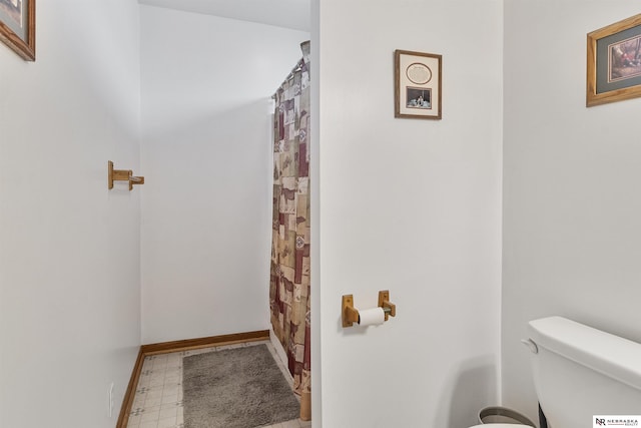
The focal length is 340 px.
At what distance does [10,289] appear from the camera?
2.39 feet

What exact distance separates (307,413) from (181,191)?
1.92m

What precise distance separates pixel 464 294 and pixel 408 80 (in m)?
0.90

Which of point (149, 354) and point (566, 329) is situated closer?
point (566, 329)

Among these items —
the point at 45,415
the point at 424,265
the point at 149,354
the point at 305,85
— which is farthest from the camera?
the point at 149,354

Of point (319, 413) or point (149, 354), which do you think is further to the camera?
point (149, 354)

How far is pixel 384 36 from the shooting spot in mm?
1281

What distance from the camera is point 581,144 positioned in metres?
1.15

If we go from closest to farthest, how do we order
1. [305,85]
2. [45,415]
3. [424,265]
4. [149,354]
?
[45,415] → [424,265] → [305,85] → [149,354]

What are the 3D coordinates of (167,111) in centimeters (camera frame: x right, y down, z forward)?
(-123, -82, 277)

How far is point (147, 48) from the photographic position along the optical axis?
2693 millimetres

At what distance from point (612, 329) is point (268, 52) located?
9.77 ft

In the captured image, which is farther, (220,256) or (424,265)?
(220,256)

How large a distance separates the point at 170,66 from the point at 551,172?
2.75 metres

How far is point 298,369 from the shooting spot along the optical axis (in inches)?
76.4

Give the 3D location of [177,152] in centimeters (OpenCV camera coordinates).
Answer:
(-117, -50, 282)

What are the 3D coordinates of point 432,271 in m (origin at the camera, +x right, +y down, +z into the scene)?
(0.45, 0.23, 1.39)

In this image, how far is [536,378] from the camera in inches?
43.4

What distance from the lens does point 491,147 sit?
145cm

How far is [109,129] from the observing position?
170cm

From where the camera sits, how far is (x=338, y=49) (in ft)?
3.99

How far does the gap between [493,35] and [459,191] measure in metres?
0.67

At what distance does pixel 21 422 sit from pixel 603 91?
1780mm
